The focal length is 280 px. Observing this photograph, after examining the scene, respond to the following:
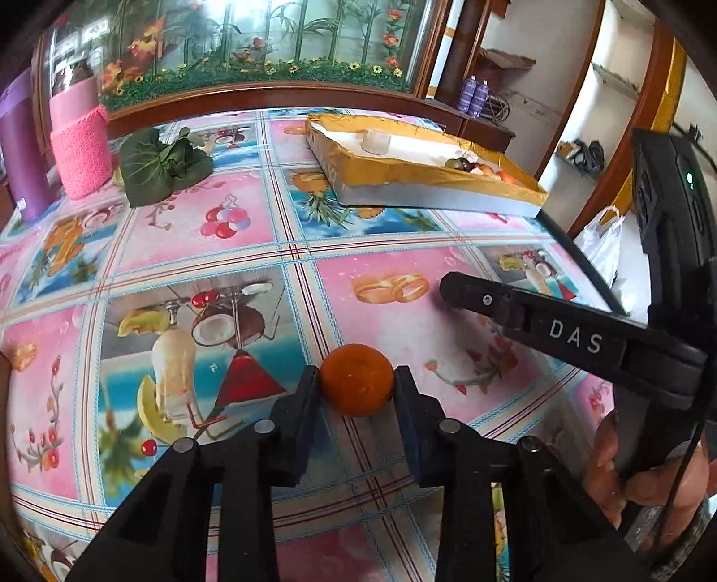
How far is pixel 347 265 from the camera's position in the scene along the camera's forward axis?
0.181 metres

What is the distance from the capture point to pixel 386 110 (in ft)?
3.410

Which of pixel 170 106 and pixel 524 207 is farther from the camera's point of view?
pixel 170 106

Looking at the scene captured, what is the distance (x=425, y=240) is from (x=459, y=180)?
0.073 metres

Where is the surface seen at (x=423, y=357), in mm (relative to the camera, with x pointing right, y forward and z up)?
(37, 149, -32)

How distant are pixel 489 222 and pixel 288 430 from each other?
0.928ft

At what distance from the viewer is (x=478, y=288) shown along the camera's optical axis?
0.132 metres

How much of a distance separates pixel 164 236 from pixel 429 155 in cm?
35.8

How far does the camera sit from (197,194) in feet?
0.684

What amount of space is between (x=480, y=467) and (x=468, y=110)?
1.517 meters

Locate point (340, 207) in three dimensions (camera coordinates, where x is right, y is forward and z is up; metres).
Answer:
(-0.014, 0.226, 0.080)

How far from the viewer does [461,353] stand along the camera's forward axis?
0.155 m

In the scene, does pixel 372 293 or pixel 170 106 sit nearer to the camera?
pixel 372 293

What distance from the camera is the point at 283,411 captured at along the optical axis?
0.286 feet

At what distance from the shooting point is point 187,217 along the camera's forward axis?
0.186 m

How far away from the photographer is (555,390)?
14.8 centimetres

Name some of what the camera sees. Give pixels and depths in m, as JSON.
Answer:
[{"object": "table", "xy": [278, 251], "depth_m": 0.178}, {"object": "small round orange tangerine", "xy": [357, 379], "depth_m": 0.108}]

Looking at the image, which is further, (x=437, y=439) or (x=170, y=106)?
(x=170, y=106)
